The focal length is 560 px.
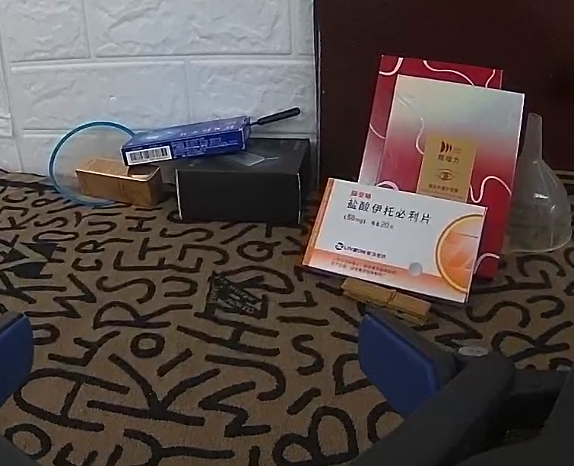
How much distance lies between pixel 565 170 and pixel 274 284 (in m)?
0.285

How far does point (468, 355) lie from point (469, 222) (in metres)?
0.251

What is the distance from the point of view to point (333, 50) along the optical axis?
0.430 metres

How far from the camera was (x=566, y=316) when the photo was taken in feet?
1.046

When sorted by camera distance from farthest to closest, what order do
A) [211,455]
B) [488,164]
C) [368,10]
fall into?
[368,10] → [488,164] → [211,455]

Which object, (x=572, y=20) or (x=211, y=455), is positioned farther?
(x=572, y=20)

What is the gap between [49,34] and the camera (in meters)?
0.452

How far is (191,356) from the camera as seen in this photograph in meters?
0.300

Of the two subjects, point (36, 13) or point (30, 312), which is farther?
point (36, 13)

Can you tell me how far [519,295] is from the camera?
0.340 meters

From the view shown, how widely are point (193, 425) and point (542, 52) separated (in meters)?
0.373

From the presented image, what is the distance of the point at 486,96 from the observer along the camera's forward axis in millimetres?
360

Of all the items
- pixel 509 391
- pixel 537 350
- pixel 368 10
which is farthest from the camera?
pixel 368 10

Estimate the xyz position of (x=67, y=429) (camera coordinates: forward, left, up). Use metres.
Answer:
(0.251, 0.105, -0.100)

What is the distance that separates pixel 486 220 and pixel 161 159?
25.2 cm

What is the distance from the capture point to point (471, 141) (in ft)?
1.185

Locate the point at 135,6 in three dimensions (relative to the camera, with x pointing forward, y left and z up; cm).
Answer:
(43.5, 12.5, 19.2)

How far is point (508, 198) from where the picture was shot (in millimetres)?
349

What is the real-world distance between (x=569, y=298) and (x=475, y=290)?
6.5cm

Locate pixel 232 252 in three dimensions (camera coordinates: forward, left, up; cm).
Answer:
(38.9, 3.8, -1.4)

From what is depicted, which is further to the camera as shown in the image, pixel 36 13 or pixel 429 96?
pixel 36 13

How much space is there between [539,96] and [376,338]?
37.7 centimetres

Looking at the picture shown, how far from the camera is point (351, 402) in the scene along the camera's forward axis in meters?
0.274
